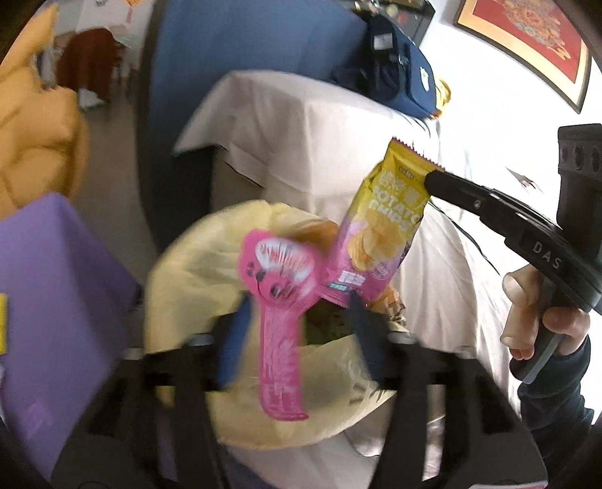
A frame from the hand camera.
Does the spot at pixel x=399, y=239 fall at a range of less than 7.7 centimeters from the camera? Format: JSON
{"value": false}
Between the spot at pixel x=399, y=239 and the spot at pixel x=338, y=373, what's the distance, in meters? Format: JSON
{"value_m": 0.11}
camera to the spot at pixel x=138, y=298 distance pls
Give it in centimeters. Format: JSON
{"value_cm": 45}
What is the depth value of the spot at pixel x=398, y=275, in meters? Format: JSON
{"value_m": 0.39}
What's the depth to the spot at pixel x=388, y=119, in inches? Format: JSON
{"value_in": 18}
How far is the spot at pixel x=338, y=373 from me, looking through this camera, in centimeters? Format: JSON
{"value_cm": 14}
